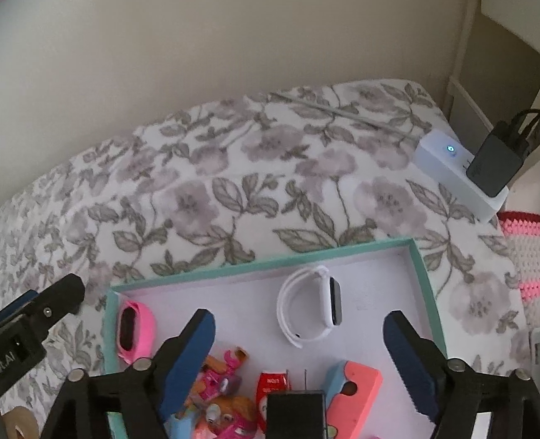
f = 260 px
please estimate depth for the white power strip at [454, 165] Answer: 21.2 cm.
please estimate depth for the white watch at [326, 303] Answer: 17.0 cm.
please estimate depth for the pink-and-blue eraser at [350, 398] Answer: 14.2 cm.
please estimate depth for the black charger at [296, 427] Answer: 11.8 cm.
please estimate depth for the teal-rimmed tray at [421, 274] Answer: 17.4 cm.
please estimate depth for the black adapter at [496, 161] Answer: 15.7 cm.
